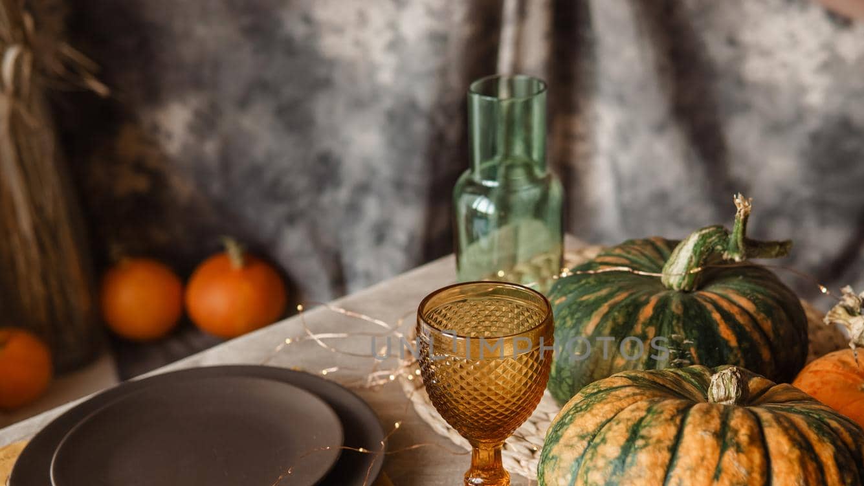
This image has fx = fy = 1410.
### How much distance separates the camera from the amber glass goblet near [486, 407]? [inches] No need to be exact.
36

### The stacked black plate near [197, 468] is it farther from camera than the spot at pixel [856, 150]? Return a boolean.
false

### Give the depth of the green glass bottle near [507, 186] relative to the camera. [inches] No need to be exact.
51

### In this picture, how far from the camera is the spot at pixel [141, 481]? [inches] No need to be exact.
38

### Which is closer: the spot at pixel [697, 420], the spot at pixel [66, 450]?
spot at pixel [697, 420]

